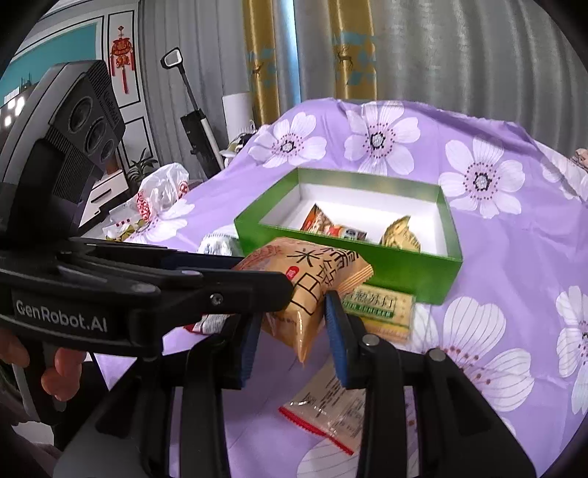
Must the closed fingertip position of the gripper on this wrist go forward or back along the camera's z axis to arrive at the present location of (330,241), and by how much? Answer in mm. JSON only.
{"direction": "forward", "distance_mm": 99}

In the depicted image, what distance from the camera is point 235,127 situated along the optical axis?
110.5 cm

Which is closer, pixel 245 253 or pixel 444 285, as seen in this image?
pixel 444 285

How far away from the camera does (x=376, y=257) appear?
21.7cm

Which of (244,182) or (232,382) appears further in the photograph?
(244,182)

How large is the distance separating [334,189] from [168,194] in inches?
27.25

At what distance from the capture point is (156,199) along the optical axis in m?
0.724

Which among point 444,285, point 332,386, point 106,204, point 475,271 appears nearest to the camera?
point 332,386

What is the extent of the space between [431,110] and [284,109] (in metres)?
0.821

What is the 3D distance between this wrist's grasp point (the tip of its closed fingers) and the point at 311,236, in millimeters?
115

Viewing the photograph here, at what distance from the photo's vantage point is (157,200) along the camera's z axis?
0.731 m

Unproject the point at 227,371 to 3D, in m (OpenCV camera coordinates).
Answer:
(-0.022, 0.043, 0.062)

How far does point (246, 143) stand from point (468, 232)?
2.453 feet

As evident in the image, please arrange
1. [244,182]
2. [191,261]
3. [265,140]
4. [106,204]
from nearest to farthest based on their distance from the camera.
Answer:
1. [191,261]
2. [244,182]
3. [265,140]
4. [106,204]

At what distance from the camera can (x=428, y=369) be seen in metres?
0.057

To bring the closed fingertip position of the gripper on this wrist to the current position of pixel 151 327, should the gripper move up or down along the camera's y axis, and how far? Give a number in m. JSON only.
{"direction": "up", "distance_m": 0.016}

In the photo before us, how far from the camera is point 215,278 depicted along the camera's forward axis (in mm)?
80

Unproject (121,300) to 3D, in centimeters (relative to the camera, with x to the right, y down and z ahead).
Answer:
(-3.8, 1.3, 3.8)

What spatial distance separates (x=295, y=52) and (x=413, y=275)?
116.4 cm

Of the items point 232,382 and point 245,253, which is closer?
point 232,382

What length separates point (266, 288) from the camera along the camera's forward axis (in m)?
0.092

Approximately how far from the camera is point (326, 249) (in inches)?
5.00

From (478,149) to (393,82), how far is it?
59.3cm

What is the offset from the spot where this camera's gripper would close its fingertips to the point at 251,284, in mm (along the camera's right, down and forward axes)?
(-19, -19, -42)

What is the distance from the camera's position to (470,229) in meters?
0.318

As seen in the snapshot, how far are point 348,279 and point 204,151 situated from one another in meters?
1.442

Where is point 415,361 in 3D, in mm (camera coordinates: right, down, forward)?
(44, 44, 65)
